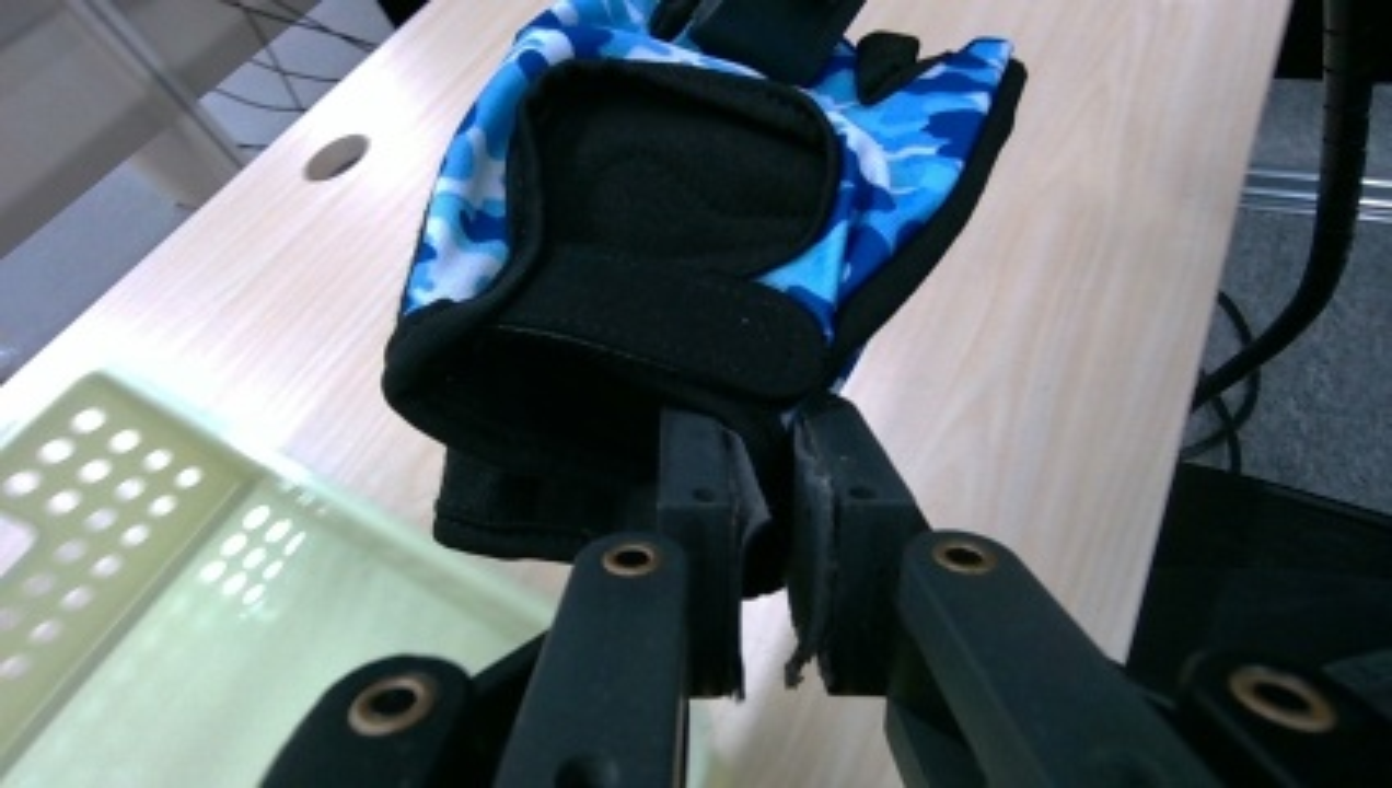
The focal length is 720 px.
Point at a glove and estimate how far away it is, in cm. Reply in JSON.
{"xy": [694, 215], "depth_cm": 9.6}
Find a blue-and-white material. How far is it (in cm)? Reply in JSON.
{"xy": [907, 139], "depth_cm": 9.9}
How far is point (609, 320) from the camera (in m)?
0.084
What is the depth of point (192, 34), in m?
1.213
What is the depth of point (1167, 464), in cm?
23.2
